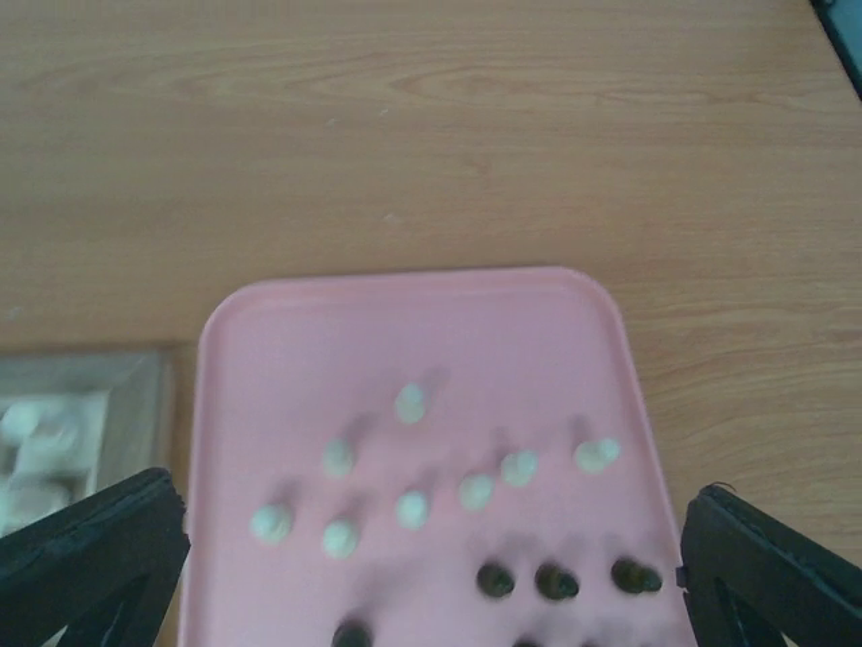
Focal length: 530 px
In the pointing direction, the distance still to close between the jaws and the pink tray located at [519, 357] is 17.8 centimetres.
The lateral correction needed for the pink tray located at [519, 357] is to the right.
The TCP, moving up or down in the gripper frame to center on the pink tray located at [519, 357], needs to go 6.9 centimetres down.
